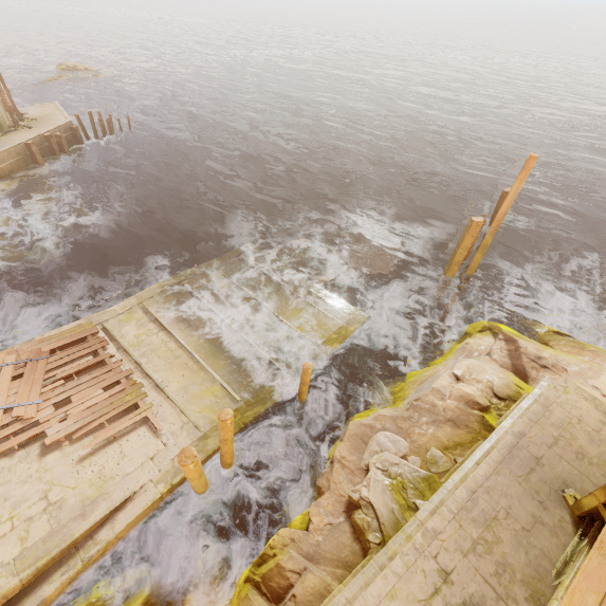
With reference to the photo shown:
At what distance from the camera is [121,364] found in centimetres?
1029

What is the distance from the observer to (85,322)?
11662 millimetres

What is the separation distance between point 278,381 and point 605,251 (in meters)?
19.4

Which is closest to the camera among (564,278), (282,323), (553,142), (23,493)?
(23,493)

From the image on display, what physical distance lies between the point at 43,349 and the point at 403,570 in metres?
11.0

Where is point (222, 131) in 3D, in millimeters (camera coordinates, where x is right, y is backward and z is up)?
(-7471, -30536, 15870)

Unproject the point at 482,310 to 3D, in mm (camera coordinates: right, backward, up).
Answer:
(7662, -14743, -291)

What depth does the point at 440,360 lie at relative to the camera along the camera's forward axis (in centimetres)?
1154

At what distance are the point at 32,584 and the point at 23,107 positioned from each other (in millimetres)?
33071

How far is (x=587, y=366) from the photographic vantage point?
10.5 m

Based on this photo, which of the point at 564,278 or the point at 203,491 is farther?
the point at 564,278

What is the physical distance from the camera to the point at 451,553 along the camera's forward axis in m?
5.26

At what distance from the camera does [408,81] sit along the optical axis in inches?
1981

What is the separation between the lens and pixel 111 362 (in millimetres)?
10341

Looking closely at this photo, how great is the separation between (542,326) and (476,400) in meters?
6.20

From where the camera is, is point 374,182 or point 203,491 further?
point 374,182

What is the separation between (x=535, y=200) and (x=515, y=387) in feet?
62.0

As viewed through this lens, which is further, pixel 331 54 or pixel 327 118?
pixel 331 54

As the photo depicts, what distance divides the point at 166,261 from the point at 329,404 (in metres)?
10.5

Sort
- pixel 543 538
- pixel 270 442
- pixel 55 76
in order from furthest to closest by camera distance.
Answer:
1. pixel 55 76
2. pixel 270 442
3. pixel 543 538

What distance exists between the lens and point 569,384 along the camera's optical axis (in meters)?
7.56

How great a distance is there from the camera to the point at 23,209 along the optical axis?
17955mm

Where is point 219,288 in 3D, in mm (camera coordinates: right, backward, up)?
(-3426, -13675, 622)
